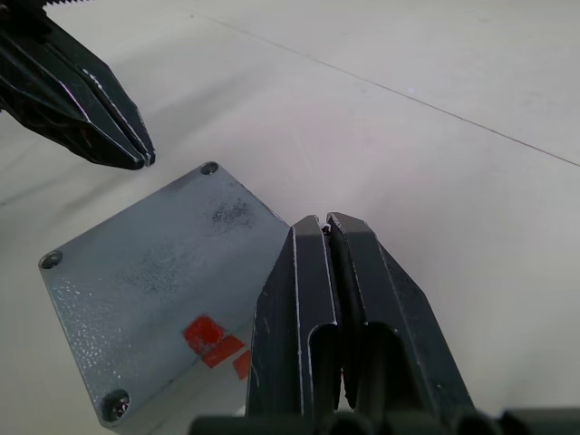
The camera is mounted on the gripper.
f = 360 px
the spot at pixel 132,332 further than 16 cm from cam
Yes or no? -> no
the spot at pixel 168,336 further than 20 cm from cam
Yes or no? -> no
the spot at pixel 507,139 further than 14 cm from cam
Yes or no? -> yes
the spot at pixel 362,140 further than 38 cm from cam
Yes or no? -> no
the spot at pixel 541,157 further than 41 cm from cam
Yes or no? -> no
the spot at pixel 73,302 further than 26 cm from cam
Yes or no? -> no
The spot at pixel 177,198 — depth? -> 13.5 cm
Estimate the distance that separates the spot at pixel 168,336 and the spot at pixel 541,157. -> 21.4 cm
